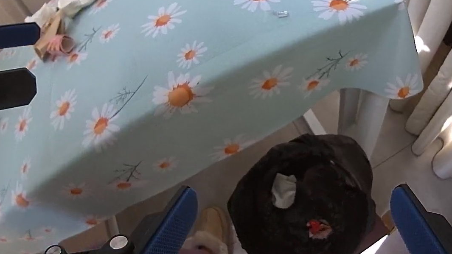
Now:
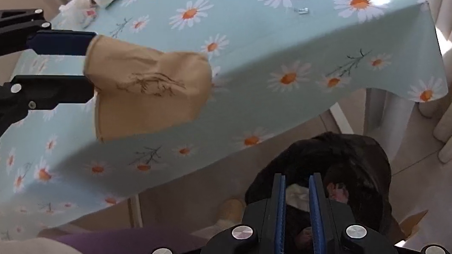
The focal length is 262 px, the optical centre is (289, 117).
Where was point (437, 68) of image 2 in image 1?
[413, 65]
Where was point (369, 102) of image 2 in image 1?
[343, 102]
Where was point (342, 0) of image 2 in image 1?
[321, 2]
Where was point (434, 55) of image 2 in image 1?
[411, 52]
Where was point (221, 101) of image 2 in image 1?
[202, 111]
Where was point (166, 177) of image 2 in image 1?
[147, 193]
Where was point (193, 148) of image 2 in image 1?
[174, 161]
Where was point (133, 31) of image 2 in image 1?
[103, 41]
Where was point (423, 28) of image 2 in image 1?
[400, 26]
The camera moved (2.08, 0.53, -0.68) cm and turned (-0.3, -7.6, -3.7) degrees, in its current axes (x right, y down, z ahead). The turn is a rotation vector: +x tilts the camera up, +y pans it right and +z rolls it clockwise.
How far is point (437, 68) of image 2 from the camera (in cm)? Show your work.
In image 1: (413, 65)
Lens distortion: too large to triangulate
Depth ≈ 33.7 cm
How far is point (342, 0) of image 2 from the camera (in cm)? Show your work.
In image 1: (321, 2)
Lens distortion: too large to triangulate
Depth ≈ 28.3 cm
